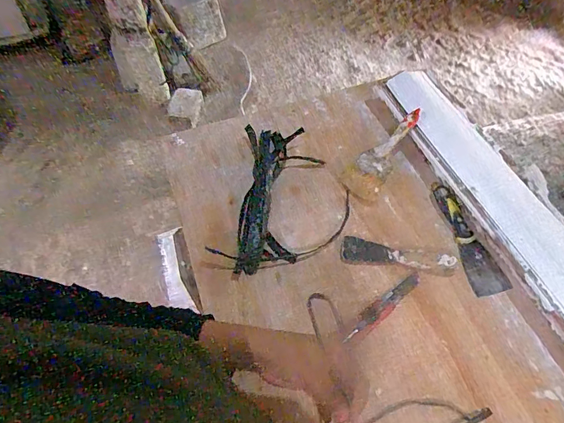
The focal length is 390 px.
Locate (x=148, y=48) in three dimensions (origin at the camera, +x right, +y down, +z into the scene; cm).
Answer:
(-56.8, -69.5, 164.5)

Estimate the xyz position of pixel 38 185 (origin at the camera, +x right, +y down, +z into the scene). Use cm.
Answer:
(-104.0, -11.4, 166.3)

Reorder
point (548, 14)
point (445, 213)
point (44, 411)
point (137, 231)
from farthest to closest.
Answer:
1. point (548, 14)
2. point (137, 231)
3. point (445, 213)
4. point (44, 411)

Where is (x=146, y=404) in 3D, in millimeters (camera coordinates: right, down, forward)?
(-125, 180, 365)

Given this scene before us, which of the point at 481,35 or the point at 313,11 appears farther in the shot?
the point at 313,11

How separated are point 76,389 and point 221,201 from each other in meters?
0.375

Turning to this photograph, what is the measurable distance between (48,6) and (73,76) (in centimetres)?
31.9

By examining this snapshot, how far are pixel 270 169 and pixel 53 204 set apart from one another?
131.7 centimetres

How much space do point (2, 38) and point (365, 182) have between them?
85.20 inches

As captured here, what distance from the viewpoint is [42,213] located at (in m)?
1.591

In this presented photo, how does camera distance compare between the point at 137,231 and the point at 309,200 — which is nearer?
the point at 309,200

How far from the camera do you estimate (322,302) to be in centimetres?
34.8

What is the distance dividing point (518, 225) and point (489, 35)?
2.055 metres

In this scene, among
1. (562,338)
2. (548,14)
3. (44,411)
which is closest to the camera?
(44,411)

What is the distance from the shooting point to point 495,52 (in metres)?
2.117

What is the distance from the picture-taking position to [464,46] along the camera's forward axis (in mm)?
2144

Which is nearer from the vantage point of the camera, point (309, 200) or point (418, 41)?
point (309, 200)

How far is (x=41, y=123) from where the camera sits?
185.5 cm

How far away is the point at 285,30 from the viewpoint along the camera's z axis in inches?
93.25

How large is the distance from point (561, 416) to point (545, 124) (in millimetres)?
1707

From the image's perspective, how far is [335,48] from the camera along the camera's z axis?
221.0 centimetres

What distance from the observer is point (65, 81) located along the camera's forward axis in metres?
1.885

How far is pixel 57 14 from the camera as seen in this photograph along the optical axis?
1.791 metres
